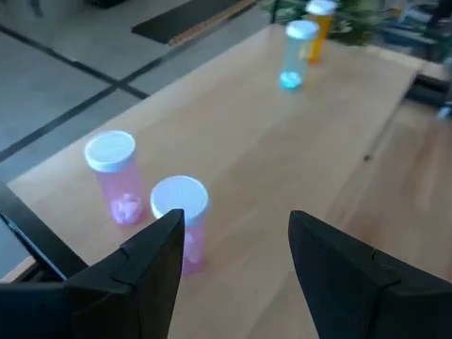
Q1. The pink bottle located at (111, 146) width?
A1. Around 2.2 centimeters across.

Q2. Based on this photo, what's the distance between the white cap located at (178, 192) and the pink bottle located at (111, 146)?
A2. Around 4.8 centimeters.

